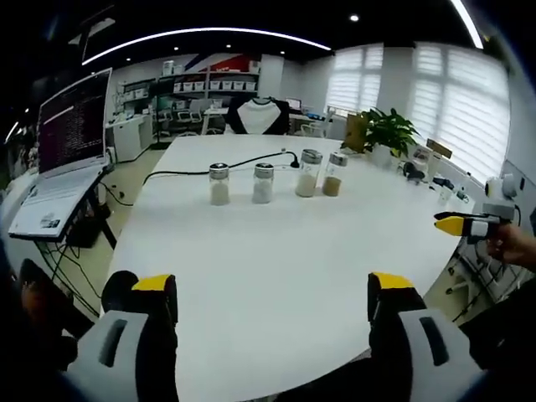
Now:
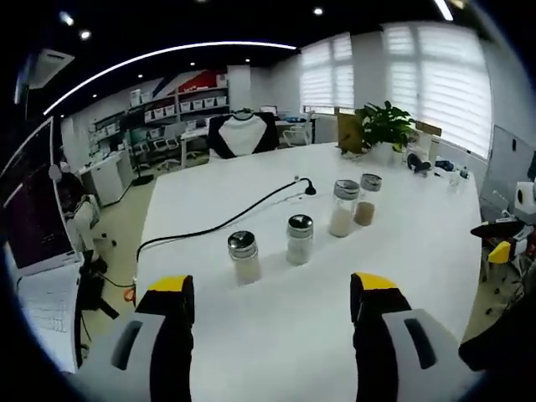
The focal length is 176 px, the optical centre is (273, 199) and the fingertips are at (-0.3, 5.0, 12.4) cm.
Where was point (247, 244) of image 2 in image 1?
[221, 168]
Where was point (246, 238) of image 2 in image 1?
[222, 166]
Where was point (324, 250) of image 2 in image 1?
[286, 201]
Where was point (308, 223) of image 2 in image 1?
[270, 168]
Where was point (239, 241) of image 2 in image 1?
[218, 167]
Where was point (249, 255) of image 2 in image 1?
[222, 177]
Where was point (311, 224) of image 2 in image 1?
[272, 170]
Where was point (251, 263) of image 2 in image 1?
[223, 188]
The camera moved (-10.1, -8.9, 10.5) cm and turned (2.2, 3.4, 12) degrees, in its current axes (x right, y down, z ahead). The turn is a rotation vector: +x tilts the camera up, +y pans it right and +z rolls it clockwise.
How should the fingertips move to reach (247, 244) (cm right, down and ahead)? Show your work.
In image 1: (221, 168)
Lens distortion: small
Corrected for the turn = (221, 168) rotated by (-2.2, -3.4, -12) degrees = (205, 187)
Disparity in y = 187 - 244 = -57 px
Pixels from centre = 187 - 199 = -12 px
Depth = (focal length × move down - pixels from centre × move ahead) / disparity = (176 × (-8.9) - (-12) × 10.5) / (-57) = (-1566.4 - (-126)) / (-57) = -1440.4 / (-57) = 25.3 cm
Right of the camera ≈ -3.9 cm
Down from the camera ≈ 6.8 cm
Offset = (right, down, depth) - fingertips = (-3.9, 6.8, 25.3) - (-0.3, 5.0, 12.4) = (-3.6, 1.8, 12.9) cm
If I closed now, would that point be between the fingertips? no
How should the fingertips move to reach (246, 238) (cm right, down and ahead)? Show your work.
In image 1: (222, 166)
Lens distortion: small
Corrected for the turn = (222, 166) rotated by (-2.2, -3.4, -12) degrees = (206, 185)
Disparity in y = 185 - 238 = -53 px
Pixels from centre = 185 - 199 = -14 px
Depth = (focal length × move down - pixels from centre × move ahead) / disparity = (176 × (-8.9) - (-14) × 10.5) / (-53) = (-1566.4 - (-147)) / (-53) = -1419.4 / (-53) = 26.8 cm
Right of the camera ≈ -4.3 cm
Down from the camera ≈ 6.1 cm
Offset = (right, down, depth) - fingertips = (-4.3, 6.1, 26.8) - (-0.3, 5.0, 12.4) = (-4.0, 1.1, 14.4) cm
If I closed now, would that point be between the fingertips? no
